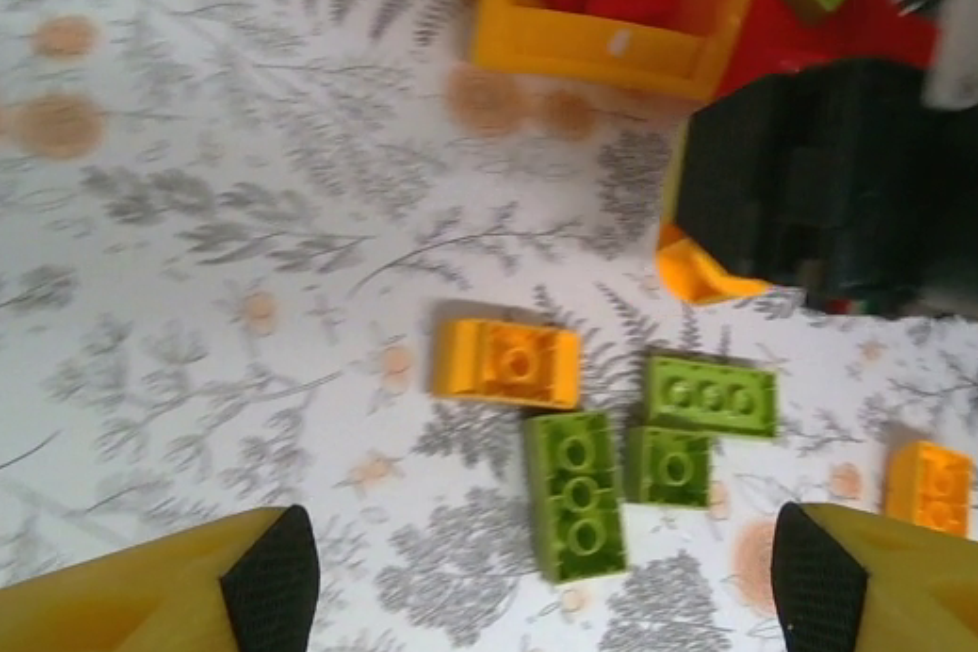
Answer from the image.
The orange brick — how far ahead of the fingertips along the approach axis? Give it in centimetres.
~18.5 centimetres

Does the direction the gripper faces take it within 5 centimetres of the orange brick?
no

